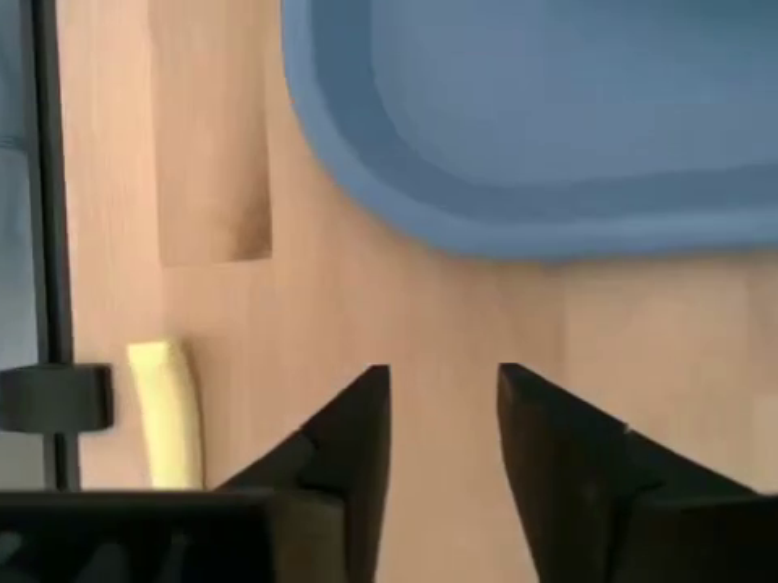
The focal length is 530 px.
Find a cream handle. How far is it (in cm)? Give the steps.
Location: (166, 428)
Opposite edges: (142, 420), (198, 410)
Span in pixels = √((198 - 142)² + (420 - 410)²) = 57 px
Real span ≈ 2.1 cm
Distance from the camera = focal length · real span / span in pixels = 530 · 2.1 / 57 = 19.5 cm
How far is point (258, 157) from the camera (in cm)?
18.8
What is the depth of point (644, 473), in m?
0.062
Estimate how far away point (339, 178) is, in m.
0.149
